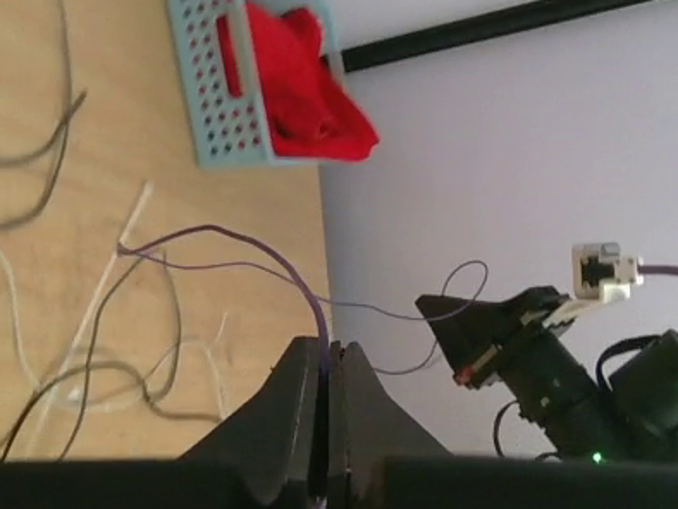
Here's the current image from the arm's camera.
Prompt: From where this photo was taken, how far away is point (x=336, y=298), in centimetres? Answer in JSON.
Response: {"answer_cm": 103.2}

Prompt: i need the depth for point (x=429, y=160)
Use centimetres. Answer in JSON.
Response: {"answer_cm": 101.1}

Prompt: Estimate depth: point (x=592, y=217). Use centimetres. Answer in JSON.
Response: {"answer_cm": 92.0}

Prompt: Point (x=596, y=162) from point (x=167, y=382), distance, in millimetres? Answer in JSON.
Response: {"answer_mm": 659}

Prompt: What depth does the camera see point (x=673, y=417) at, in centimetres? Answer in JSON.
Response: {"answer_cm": 47.8}

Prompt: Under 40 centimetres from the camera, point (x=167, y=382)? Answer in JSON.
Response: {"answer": false}

